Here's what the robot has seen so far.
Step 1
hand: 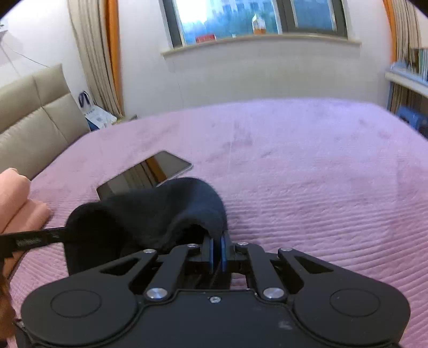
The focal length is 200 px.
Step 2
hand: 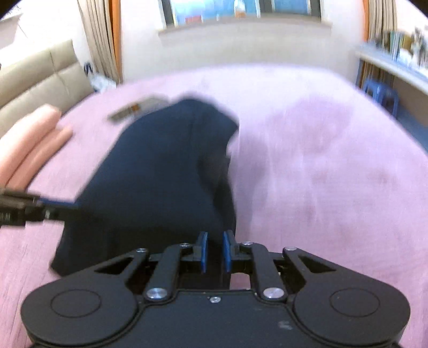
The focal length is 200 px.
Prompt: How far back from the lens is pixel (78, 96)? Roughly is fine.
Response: 50 inches.

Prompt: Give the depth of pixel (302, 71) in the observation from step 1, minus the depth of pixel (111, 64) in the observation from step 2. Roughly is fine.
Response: -14 inches.

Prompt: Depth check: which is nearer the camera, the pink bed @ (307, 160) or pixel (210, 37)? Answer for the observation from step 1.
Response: The pink bed @ (307, 160).

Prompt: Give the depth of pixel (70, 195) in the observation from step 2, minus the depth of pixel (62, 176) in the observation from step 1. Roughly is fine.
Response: -12 inches.

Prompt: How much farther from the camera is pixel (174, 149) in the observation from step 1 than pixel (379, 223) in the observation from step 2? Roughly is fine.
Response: 15 inches.

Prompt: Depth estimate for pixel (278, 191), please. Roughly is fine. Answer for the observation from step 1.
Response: 15 inches.

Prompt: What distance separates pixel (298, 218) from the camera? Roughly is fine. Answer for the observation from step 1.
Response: 12 inches.

